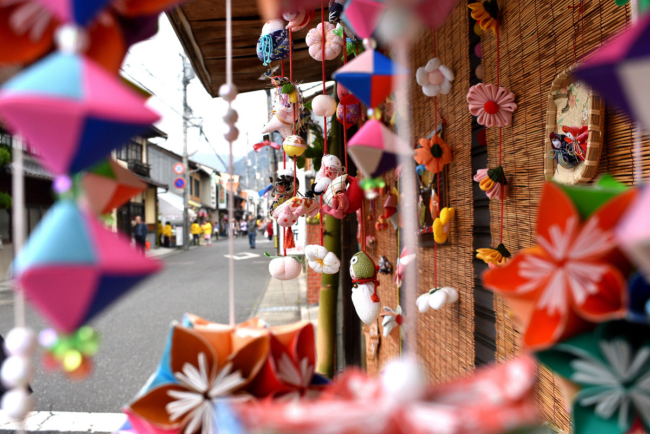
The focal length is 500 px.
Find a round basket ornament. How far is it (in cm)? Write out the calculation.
Position in the image: (572, 131)
Edges: (571, 183), (574, 65)
Size in pixels = √((574 − 571)² + (183 − 65)²) = 118 px
True size ≈ 24.0 cm
Distance = focal length × true size / size in pixels = 500 × 24.0 / 118 = 101.7 cm
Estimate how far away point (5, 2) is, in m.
0.501
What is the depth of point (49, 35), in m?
0.522
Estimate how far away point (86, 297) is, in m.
0.471
